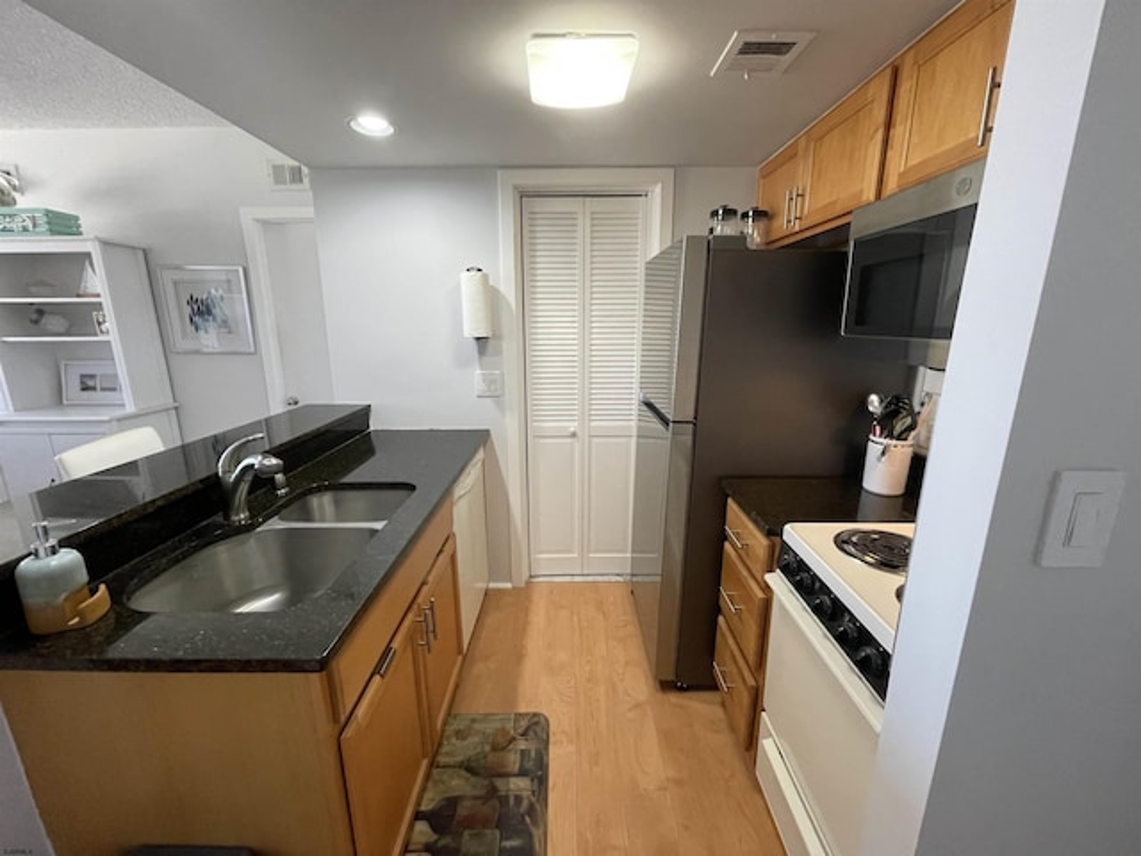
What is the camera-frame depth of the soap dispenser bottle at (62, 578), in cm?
90.7
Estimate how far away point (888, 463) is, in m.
1.62
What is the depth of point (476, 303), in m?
2.32
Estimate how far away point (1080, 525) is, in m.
0.59
